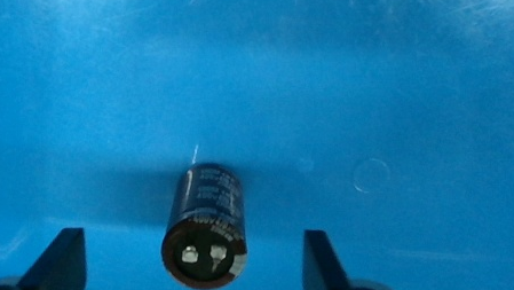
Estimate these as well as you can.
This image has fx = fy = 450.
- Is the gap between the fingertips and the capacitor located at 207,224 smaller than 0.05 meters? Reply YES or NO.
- YES
